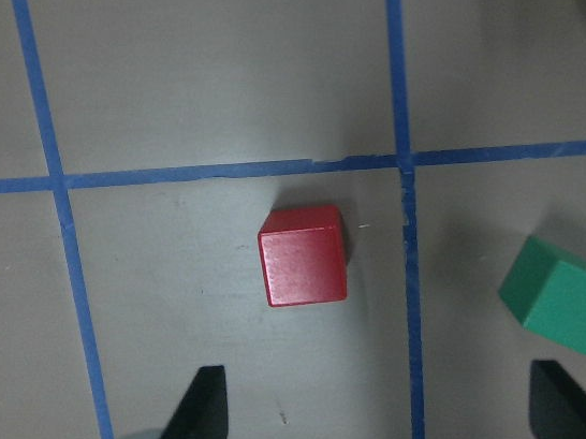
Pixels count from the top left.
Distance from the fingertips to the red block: one hundred thirteen millimetres.
